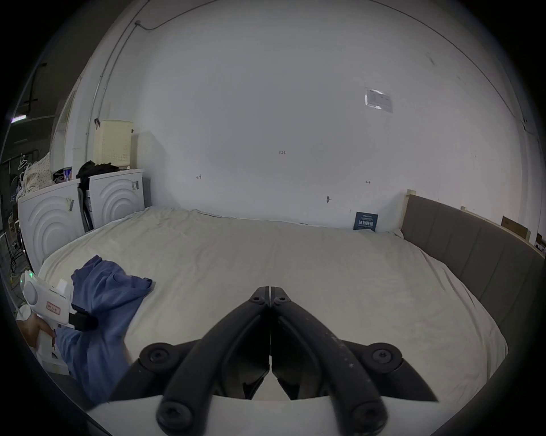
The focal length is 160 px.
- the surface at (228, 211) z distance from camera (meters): 1.196
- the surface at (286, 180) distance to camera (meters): 1.065
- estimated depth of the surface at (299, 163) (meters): 1.020
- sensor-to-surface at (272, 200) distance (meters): 1.117
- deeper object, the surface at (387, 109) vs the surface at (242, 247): surface at (387, 109)
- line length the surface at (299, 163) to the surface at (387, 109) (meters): 0.803
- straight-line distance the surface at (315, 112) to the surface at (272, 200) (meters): 0.684
